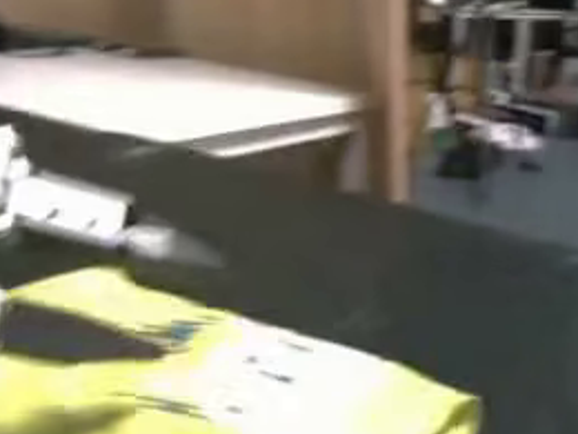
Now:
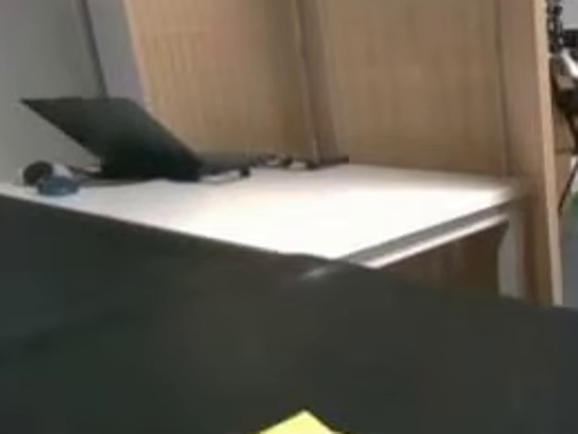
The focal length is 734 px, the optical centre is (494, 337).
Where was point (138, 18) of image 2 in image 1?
out of view
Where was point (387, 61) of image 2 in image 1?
out of view
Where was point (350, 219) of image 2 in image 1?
[182, 108]
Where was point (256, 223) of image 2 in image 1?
[71, 100]
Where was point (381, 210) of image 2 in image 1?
[217, 103]
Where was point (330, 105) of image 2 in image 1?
out of view
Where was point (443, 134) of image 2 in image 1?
[291, 39]
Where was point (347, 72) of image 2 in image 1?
out of view
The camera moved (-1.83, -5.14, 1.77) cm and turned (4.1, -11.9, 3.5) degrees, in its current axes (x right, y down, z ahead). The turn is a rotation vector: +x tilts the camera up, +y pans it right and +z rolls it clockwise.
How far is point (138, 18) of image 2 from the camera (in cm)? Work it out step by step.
Same point in image 1: out of view, so can't triangulate
Estimated depth ≈ 203.7 cm
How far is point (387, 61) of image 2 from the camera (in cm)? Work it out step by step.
Same point in image 1: out of view, so can't triangulate
Estimated depth ≈ 174.8 cm
